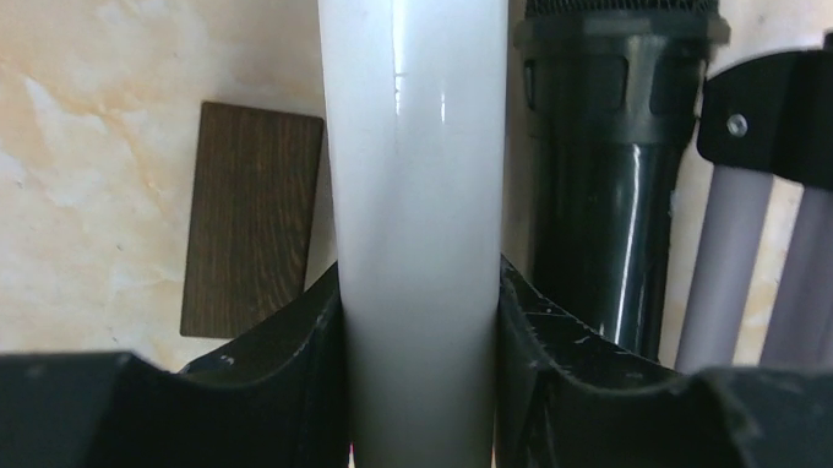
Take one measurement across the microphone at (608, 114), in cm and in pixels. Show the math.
Physical size ≈ 3.8 cm
Opposite edges: (526, 96), (691, 133)
Size in pixels = sqrt((691 - 526)^2 + (133 - 96)^2) = 169 px
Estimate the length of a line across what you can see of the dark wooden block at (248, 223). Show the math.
Physical size ≈ 2.9 cm
Opposite edges: (191, 218), (311, 230)
Size in pixels = sqrt((311 - 191)^2 + (230 - 218)^2) = 121 px
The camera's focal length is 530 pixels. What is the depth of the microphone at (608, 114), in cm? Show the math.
Distance = focal length * physical size / size in pixels = 530 * 3.8 / 169 = 11.9 cm
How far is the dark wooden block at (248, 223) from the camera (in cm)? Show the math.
Distance = focal length * physical size / size in pixels = 530 * 2.9 / 121 = 12.7 cm
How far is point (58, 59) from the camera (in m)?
0.13
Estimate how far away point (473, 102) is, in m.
0.09
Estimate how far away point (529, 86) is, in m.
0.13
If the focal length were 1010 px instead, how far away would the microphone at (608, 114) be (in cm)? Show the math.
Distance = focal length * physical size / size in pixels = 1010 * 3.8 / 169 = 22.7 cm
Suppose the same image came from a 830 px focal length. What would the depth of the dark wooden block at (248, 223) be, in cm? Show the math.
Distance = focal length * physical size / size in pixels = 830 * 2.9 / 121 = 19.9 cm
